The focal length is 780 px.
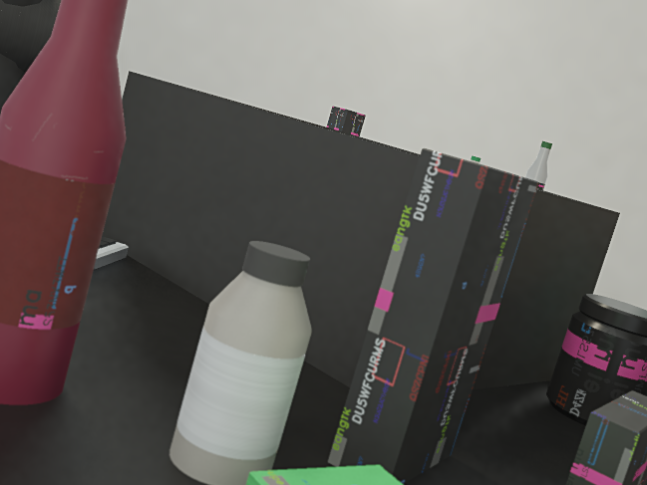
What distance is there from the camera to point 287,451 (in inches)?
16.50

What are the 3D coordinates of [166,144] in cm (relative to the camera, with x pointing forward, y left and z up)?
(72.2, 14.6, 9.1)

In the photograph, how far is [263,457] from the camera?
1.208 feet

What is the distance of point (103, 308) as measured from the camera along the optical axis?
570 millimetres

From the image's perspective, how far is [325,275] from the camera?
575mm

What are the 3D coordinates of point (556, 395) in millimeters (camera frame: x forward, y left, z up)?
(638, -192, -126)

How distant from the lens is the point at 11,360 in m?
0.378

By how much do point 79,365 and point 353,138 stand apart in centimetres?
24.8

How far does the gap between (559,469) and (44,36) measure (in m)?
0.687

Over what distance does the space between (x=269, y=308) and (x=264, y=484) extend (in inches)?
3.11

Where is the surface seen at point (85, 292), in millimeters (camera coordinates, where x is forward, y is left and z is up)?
(400, 122, -25)

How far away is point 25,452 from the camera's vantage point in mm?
343

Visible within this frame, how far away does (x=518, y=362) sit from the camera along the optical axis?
67.7cm

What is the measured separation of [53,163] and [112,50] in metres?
0.063

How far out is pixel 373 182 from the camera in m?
0.552

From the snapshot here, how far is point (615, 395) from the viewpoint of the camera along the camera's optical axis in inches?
24.02
